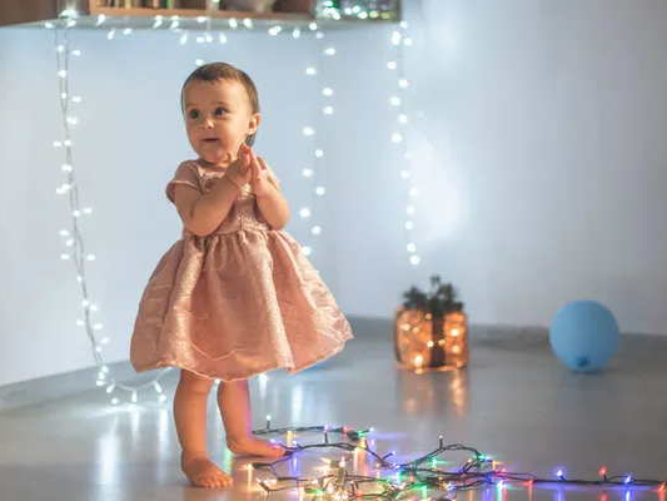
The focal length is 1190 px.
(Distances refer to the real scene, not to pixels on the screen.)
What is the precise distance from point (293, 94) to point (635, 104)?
119 centimetres

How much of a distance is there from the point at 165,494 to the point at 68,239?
46.5 inches

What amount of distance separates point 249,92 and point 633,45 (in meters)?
1.74

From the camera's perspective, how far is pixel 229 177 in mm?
2406

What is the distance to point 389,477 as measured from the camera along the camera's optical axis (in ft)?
8.14

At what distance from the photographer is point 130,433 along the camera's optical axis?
116 inches

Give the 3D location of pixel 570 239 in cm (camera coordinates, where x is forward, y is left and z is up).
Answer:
(401, -80, 4)

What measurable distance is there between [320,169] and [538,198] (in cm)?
86

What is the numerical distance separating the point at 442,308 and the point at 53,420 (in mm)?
1304

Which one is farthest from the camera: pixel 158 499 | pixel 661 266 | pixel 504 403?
pixel 661 266

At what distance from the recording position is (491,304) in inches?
165

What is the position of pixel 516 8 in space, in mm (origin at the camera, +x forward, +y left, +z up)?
(4040, -622, 825)

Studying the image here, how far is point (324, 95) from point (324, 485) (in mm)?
2240

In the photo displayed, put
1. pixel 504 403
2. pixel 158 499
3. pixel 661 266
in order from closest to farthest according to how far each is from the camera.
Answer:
pixel 158 499
pixel 504 403
pixel 661 266

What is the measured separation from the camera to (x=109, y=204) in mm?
3507

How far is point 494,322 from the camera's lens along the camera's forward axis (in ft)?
13.7

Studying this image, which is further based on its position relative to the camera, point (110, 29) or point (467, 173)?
point (467, 173)

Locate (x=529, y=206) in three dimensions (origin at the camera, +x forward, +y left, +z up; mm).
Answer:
(4083, -676, 153)

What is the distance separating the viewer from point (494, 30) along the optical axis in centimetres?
409

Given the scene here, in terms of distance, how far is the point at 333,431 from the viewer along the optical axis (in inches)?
115

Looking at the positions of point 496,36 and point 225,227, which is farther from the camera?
point 496,36

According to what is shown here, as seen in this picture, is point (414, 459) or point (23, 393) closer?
point (414, 459)

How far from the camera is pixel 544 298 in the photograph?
160 inches
